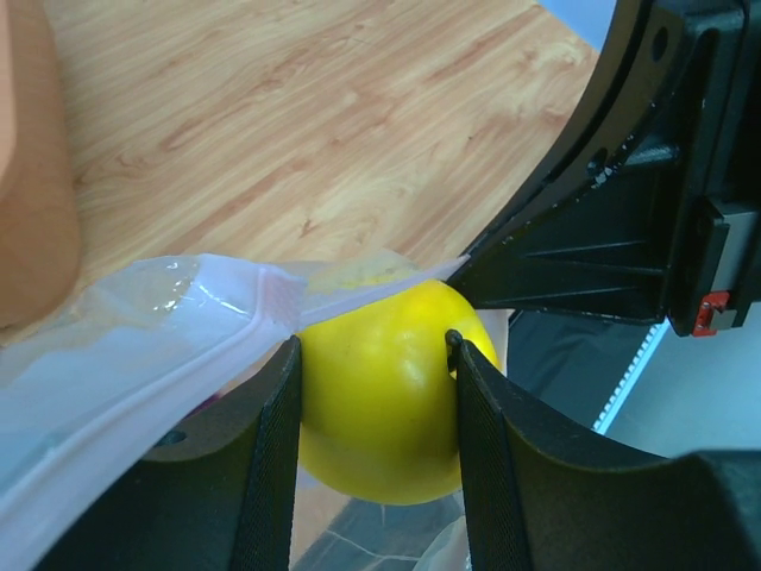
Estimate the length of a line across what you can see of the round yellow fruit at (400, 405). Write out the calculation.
Real size ≈ 6.2 cm
Endpoints: (400, 294), (400, 503)
Size in pixels = 503 − 294 = 209 px
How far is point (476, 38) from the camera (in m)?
0.609
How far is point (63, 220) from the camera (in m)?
0.341
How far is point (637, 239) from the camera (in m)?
0.155
